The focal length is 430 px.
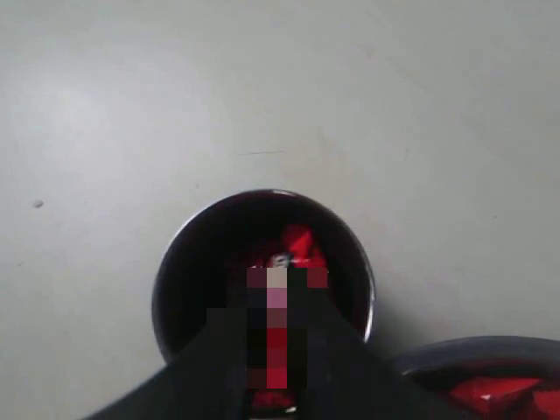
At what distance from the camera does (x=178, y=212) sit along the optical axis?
0.715 feet

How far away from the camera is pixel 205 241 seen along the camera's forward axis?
0.494 ft

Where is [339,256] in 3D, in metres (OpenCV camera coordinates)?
(0.021, 0.023, 0.149)

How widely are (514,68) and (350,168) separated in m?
0.109

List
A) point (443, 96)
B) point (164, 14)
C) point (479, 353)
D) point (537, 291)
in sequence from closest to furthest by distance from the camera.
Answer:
point (479, 353), point (537, 291), point (443, 96), point (164, 14)

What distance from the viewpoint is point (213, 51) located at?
249 mm

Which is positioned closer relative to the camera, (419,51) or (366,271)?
(366,271)

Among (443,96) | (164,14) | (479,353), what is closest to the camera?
(479,353)

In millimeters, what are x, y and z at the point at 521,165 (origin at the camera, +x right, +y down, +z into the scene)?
(123, -13, 221)

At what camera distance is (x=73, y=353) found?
0.198m

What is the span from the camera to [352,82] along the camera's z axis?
239 mm

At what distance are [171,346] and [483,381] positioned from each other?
0.122 m

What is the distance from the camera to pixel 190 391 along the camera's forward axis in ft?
0.214

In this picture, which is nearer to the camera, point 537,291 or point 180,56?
point 537,291

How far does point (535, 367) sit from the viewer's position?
167 mm

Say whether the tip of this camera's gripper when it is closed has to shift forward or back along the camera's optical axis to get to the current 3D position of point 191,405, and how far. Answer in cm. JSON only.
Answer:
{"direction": "back", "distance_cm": 5.9}

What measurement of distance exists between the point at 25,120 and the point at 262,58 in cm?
13.4

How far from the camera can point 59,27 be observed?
25.7 centimetres

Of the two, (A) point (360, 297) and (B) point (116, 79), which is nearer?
(A) point (360, 297)

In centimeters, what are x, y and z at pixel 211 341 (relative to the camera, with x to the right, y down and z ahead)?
(-1.3, 2.8, 8.2)

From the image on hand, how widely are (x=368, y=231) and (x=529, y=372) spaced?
0.085m

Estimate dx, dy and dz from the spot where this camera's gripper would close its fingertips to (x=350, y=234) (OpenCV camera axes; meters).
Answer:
(0.023, -0.019, 0.015)

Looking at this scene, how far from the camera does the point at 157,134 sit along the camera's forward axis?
9.15 inches

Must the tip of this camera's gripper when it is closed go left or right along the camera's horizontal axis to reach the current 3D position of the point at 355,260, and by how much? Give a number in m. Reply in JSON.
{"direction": "right", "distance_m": 0.025}

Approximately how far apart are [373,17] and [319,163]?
9.7cm

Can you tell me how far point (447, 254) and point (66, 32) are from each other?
244 millimetres

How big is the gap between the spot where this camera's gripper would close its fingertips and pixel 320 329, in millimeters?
34
